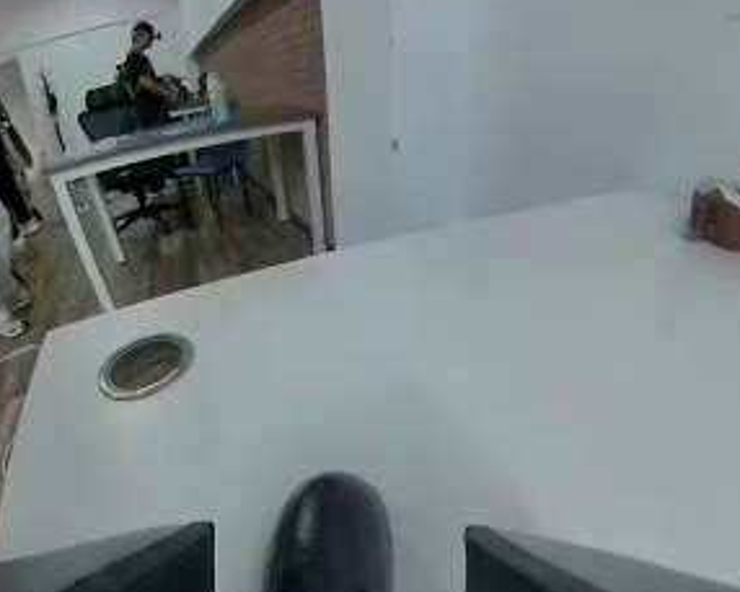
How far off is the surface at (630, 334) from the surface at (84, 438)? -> About 37.9 centimetres.
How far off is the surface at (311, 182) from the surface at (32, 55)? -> About 559.7 centimetres.
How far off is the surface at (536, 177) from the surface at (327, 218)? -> About 152.7 centimetres.
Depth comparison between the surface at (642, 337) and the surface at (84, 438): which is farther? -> The surface at (642, 337).
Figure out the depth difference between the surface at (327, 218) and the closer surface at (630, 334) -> About 192.6 centimetres.
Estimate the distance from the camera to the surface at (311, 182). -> About 204.4 centimetres.
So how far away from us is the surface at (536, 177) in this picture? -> About 80.0 centimetres.
